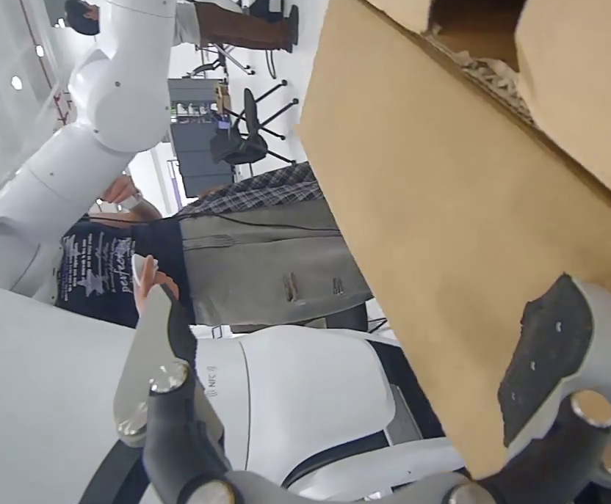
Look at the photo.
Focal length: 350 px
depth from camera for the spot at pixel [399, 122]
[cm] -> about 19.3 cm
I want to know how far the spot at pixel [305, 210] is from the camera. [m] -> about 0.859 m
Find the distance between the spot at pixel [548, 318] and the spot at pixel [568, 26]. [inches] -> about 3.3 in
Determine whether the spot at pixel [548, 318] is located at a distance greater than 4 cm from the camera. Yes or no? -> yes
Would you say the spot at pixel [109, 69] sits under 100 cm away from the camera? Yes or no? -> yes
